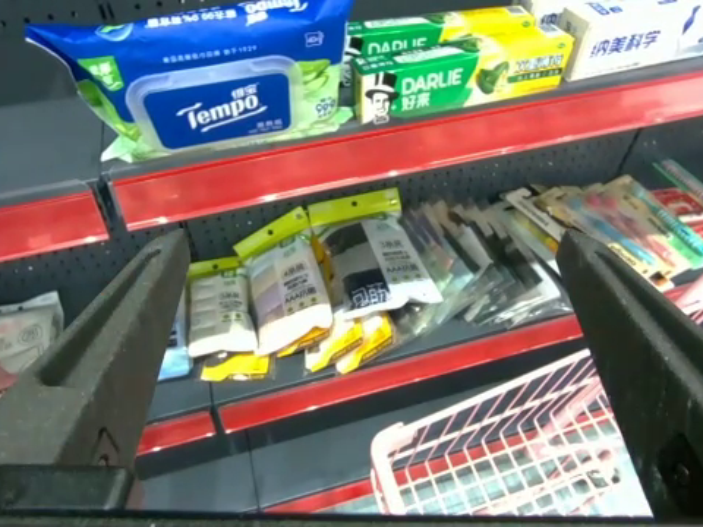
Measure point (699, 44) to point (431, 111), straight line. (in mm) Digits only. 270
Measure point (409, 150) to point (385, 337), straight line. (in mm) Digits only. 336
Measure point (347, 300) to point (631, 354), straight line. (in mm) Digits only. 559
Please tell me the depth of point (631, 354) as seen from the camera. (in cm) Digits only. 9.9
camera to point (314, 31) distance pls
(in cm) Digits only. 28.5
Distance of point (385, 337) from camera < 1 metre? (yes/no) Yes.
